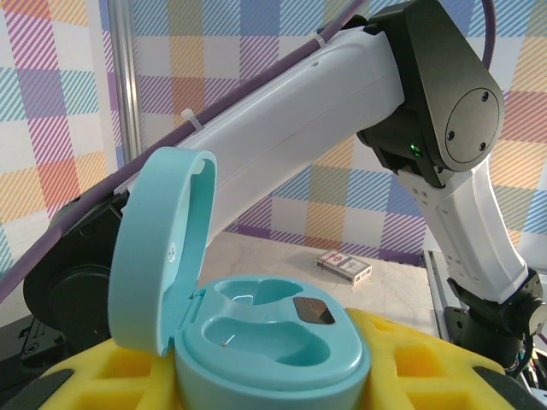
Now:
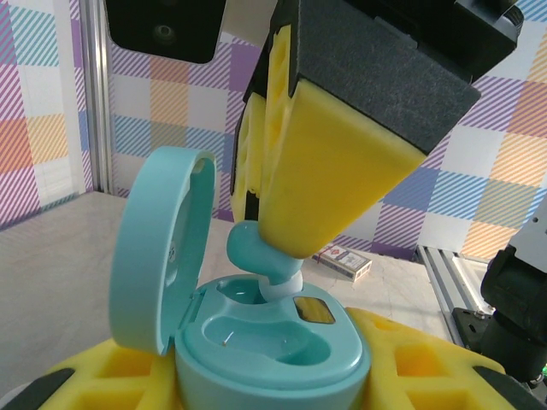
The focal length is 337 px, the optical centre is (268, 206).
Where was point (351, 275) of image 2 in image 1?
[350, 279]
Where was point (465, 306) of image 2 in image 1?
[458, 305]
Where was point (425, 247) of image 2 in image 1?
[430, 251]
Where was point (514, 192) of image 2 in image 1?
[512, 195]
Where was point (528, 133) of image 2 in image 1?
[518, 139]
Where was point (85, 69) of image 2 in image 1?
[120, 110]
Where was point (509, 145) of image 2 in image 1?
[501, 151]
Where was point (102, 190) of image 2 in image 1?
hidden
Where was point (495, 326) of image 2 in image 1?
[469, 320]
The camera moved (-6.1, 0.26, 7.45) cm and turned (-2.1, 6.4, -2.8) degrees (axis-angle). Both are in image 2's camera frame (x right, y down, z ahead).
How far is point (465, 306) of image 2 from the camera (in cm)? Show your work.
Match in image 1: (458, 305)
Lens distortion: small
Corrected for the turn = (458, 305) rotated by (2.1, -6.4, 2.8) degrees = (405, 295)
Disparity in x = 405 - 465 = -60 px
Pixels from centre = 405 - 268 = 137 px
Depth = (focal length * move right - pixels from centre * move ahead) / disparity = (337 * (-6.1) - 137 * 7.45) / (-60) = (-2055.7 - 1020.65) / (-60) = -3076.35 / (-60) = 51.3 cm
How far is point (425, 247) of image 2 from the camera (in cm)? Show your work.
Match in image 1: (430, 251)
Lens distortion: small
Corrected for the turn = (430, 251) rotated by (2.1, -6.4, 2.8) degrees = (383, 243)
Disparity in x = 383 - 425 = -42 px
Pixels from centre = 383 - 268 = 115 px
Depth = (focal length * move right - pixels from centre * move ahead) / disparity = (337 * (-6.1) - 115 * 7.45) / (-42) = (-2055.7 - 856.75) / (-42) = -2912.45 / (-42) = 69.3 cm
